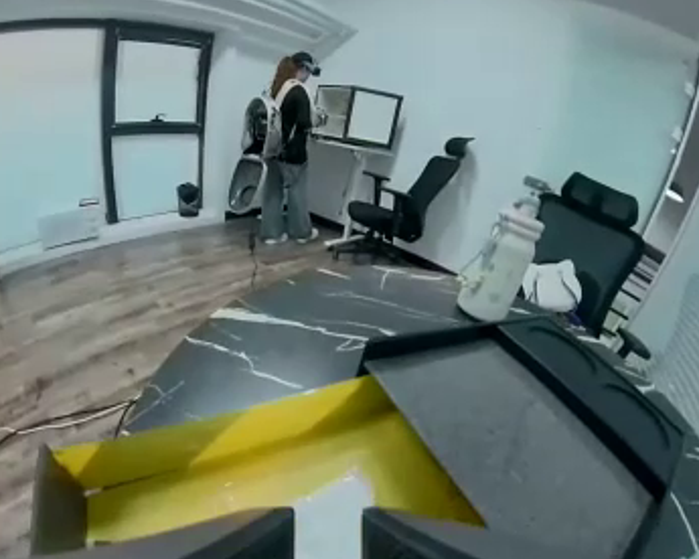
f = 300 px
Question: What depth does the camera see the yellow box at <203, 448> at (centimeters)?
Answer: 16.0 centimeters

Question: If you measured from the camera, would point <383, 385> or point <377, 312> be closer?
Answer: point <383, 385>

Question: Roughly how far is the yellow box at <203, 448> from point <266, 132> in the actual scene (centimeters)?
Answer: 235.3 centimeters

